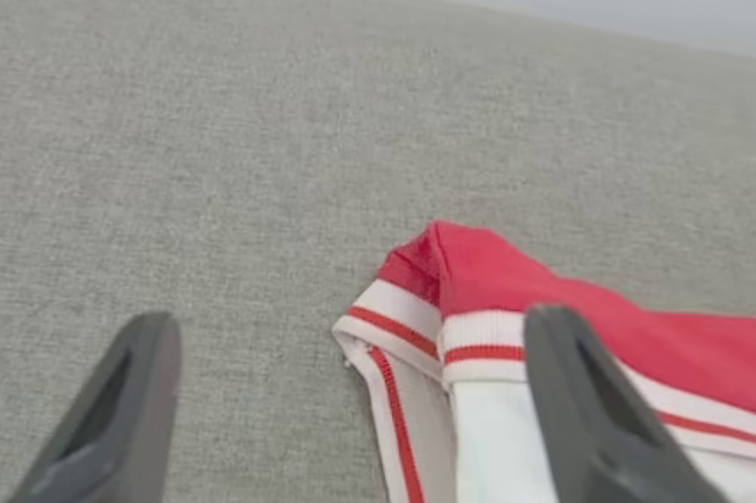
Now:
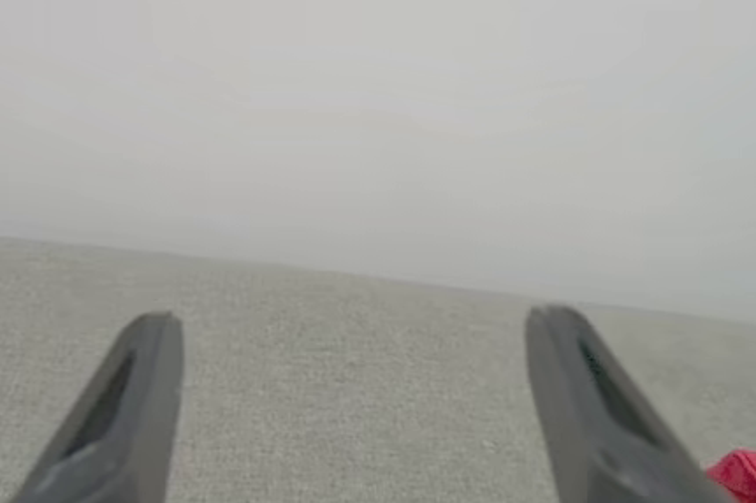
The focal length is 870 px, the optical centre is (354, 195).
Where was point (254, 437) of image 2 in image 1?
[408, 198]
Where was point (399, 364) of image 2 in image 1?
[576, 123]
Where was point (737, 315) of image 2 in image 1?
out of view
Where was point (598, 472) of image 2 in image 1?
on the gripper
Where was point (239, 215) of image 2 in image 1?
out of view
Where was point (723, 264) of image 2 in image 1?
out of view
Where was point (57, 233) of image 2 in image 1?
out of view
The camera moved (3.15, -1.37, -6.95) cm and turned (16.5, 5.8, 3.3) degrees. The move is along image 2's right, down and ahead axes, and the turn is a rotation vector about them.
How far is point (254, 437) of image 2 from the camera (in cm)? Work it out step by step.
Match in image 1: (408, 198)
Lens distortion: small
Without the rotation = (408, 198) rotated by (-16.5, -5.8, -3.3) degrees = (327, 455)
Shift in x = 327 − 254 = 73 px
Pixels from centre = 327 − 354 = -27 px
Depth = (focal length × move right − pixels from centre × move ahead) ÷ shift = (870 × 3.15 − (-27) × (-6.95)) ÷ 73 = (2740.5 − 187.65) ÷ 73 = 2552.85 ÷ 73 = 35.0 cm
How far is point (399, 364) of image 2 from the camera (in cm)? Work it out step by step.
Match in image 1: (576, 123)
Lens distortion: small
Without the rotation = (576, 123) rotated by (-16.5, -5.8, -3.3) degrees = (489, 365)
Shift in x = 489 − 399 = 90 px
Pixels from centre = 489 − 354 = 135 px
Depth = (focal length × move right − pixels from centre × move ahead) ÷ shift = (870 × 3.15 − 135 × (-6.95)) ÷ 90 = (2740.5 − (-938.25)) ÷ 90 = 3678.75 ÷ 90 = 40.9 cm
